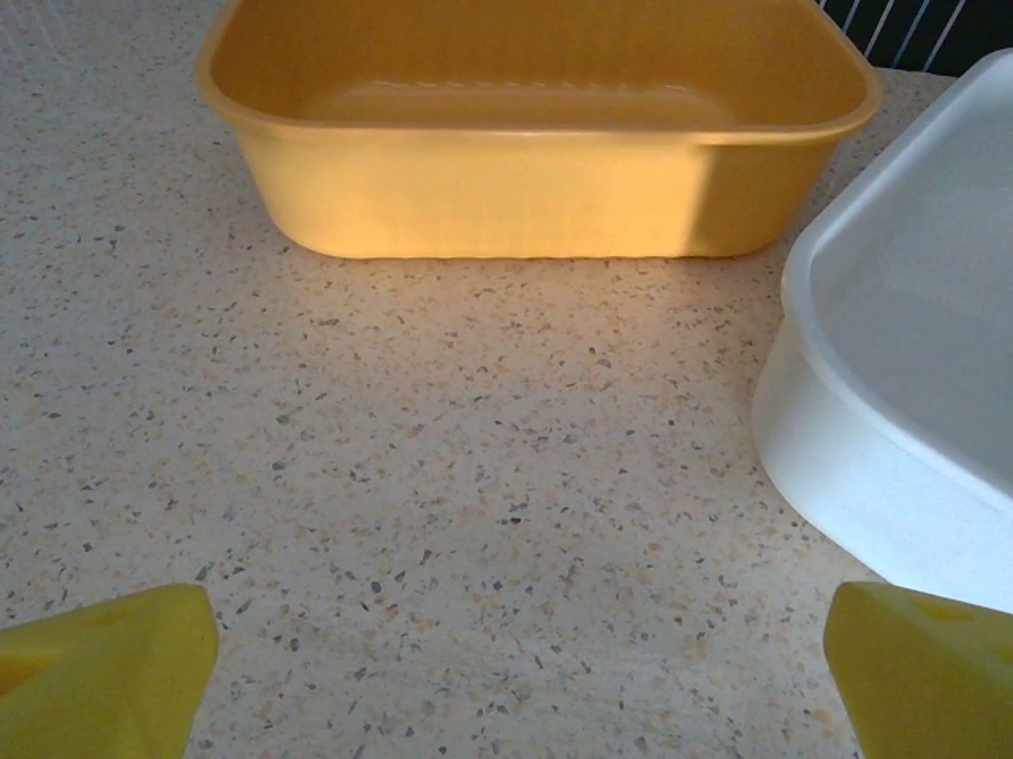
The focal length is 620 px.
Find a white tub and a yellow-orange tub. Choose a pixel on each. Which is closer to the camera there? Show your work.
White tub: at (887, 490), depth: about 14.8 cm
Yellow-orange tub: at (523, 190), depth: about 21.4 cm
Compare the depths: 14.8 < 21.4
Closer to the camera: white tub
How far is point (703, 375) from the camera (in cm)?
21.8
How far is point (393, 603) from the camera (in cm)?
16.6
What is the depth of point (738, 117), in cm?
31.5
